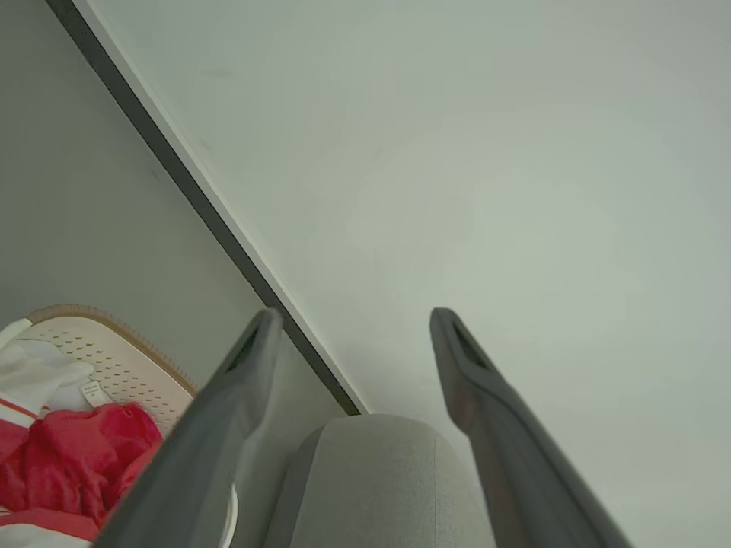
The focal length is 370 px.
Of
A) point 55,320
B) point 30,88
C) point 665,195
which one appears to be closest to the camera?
point 55,320

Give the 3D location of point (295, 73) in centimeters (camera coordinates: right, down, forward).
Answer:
(-10.5, -30.4, 56.8)

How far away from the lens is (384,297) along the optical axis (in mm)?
784

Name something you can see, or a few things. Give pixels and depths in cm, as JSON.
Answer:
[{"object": "clothing", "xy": [64, 457], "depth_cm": 32.8}, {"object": "basket", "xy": [126, 361], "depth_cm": 38.7}, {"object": "seat", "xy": [376, 480], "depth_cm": 59.1}]

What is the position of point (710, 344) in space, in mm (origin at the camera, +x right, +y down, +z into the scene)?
(693, 142, 749)

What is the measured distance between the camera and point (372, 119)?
59.2 cm

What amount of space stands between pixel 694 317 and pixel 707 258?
5.39 inches

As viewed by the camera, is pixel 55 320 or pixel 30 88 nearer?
pixel 55 320

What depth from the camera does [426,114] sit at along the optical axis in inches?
22.83

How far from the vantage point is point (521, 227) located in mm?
663

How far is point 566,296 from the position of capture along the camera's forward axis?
0.73 meters

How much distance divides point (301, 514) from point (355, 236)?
19.58 inches

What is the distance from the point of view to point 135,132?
63.8 cm

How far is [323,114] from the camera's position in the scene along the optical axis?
59.6cm

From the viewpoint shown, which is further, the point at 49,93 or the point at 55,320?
the point at 49,93

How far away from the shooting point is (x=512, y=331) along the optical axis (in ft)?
2.60

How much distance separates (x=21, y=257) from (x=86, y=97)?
30.2cm

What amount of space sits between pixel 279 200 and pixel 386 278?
259mm
